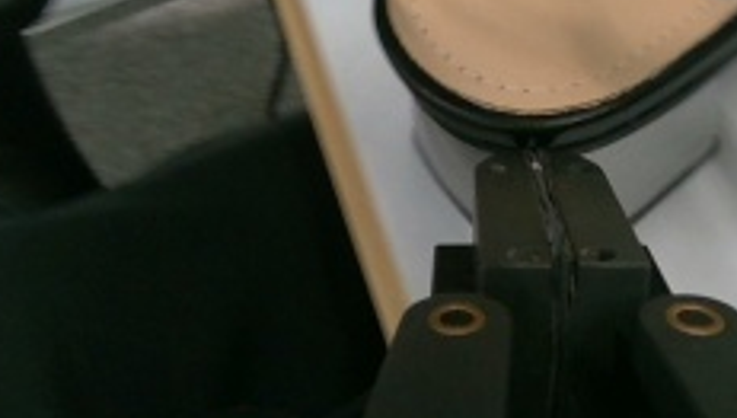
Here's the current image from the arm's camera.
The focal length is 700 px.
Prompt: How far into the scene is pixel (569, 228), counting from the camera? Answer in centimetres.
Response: The depth is 8.3 centimetres.

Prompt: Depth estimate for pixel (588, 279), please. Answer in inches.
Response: 3.0 inches from the camera.

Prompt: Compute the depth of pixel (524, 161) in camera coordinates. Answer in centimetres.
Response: Maybe 10.5 centimetres.

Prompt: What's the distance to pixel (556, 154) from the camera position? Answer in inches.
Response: Approximately 4.2 inches.

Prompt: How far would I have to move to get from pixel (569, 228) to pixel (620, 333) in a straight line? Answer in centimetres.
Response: Close to 1.4 centimetres.

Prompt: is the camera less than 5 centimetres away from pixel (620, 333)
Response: No

